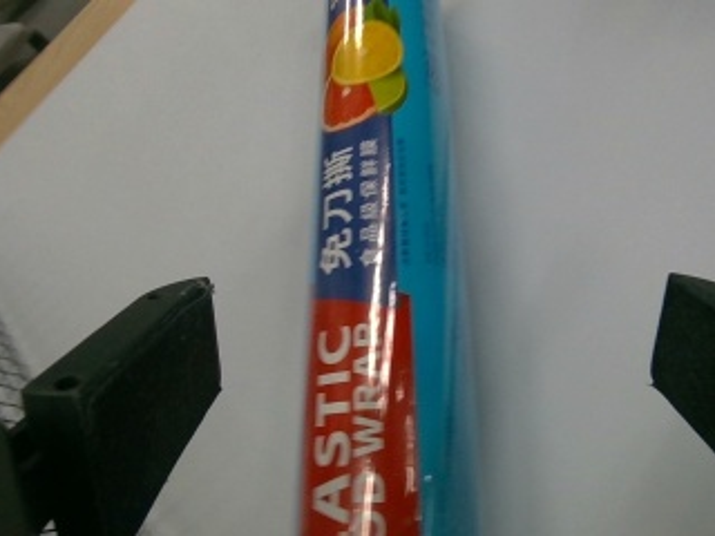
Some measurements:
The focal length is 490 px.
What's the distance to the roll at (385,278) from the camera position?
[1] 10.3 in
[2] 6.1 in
2

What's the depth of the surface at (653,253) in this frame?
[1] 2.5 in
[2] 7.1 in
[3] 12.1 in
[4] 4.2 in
2

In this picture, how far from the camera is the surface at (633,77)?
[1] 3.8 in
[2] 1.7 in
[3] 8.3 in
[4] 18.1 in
3

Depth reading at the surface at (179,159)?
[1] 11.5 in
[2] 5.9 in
1

